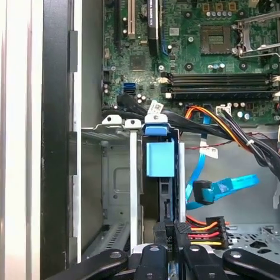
the depth at pixel <250, 168>?
(a) 323mm
(b) 157mm
(c) 1365mm
(d) 664mm
Answer:
a
Is it the case that the disk at <160, 175> lies farther from the camera than pixel <187, 258>?
(a) No
(b) Yes
Answer:
b
How far away from the viewer does pixel <133, 120> sit?
(a) 89mm
(b) 43mm
(c) 21mm
(d) 182mm
Answer:
d
which of pixel <218, 121> and pixel <55, 188> does the camera see from farther away
(a) pixel <218, 121>
(b) pixel <55, 188>
Answer:
a
How far away does pixel <58, 179> sit from the point where this was shot?
(a) 83mm
(b) 167mm
Answer:
b
Pixel <66, 246> — depth?
(a) 334mm
(b) 676mm
(c) 165mm
(d) 1368mm
Answer:
c
